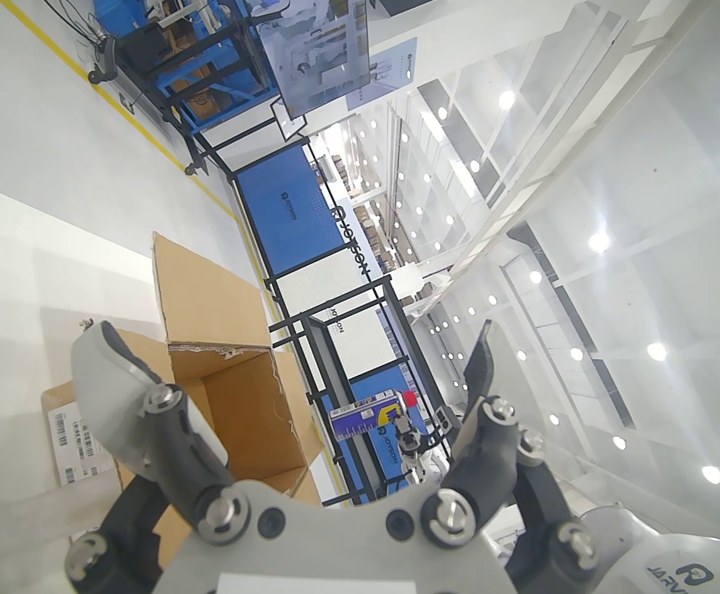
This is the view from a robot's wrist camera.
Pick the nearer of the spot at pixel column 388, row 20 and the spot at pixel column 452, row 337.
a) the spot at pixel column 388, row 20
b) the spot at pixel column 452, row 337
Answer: a) the spot at pixel column 388, row 20
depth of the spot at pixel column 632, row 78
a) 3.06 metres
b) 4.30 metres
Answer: b) 4.30 metres
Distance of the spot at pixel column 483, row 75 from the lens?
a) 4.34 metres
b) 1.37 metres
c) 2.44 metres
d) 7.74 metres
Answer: a) 4.34 metres
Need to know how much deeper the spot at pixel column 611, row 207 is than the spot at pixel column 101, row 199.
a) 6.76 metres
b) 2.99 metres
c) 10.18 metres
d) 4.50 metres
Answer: b) 2.99 metres
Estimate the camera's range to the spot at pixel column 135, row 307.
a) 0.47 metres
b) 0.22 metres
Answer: a) 0.47 metres
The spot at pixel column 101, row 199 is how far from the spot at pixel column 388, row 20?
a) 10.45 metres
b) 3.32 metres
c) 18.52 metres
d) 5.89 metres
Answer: b) 3.32 metres
